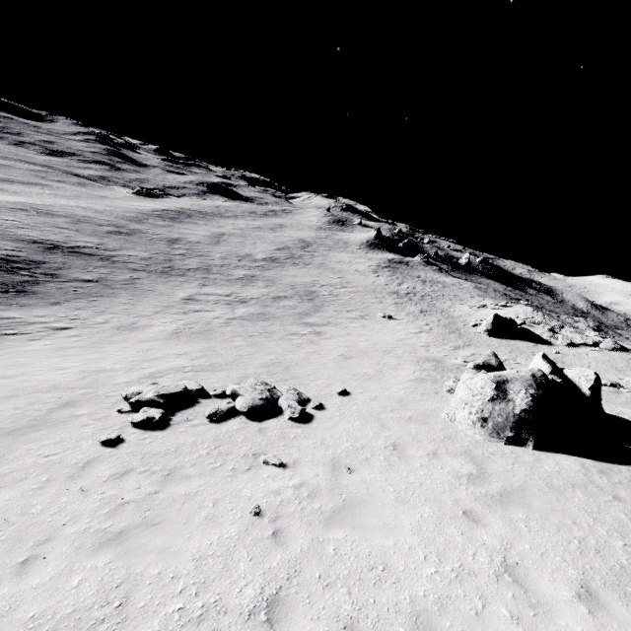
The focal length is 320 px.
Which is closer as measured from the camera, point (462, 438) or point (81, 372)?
point (462, 438)

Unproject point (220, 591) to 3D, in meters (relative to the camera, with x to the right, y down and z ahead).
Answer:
(-1.51, 4.36, 5.00)

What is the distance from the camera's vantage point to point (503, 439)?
406 inches

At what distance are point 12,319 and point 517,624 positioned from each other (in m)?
25.4

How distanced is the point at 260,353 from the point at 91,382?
8268mm

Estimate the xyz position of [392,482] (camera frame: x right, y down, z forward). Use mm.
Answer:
(1947, 4204, 7938)

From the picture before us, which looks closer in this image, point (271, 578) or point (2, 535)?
point (271, 578)

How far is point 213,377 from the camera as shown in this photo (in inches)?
567

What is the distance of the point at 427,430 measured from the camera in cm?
1089

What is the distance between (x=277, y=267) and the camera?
49.8 meters

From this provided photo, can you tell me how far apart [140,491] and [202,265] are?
125 ft

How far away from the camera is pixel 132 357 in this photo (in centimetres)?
1620

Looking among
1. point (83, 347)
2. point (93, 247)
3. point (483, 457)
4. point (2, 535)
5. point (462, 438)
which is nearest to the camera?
point (2, 535)

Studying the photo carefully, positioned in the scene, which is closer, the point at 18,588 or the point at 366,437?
the point at 18,588

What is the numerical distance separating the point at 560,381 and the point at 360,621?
11.6 m

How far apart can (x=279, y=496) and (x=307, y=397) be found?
5712 mm

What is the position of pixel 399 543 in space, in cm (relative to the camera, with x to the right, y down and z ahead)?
(162, 440, 608)

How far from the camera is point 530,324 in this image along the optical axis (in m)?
33.1

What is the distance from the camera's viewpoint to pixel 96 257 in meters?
33.3

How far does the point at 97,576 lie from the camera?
16.8 ft

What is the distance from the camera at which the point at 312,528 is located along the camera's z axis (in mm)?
6332

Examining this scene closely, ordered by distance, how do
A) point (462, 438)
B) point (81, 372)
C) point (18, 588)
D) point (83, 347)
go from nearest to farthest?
1. point (18, 588)
2. point (462, 438)
3. point (81, 372)
4. point (83, 347)

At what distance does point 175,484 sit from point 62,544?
2159mm
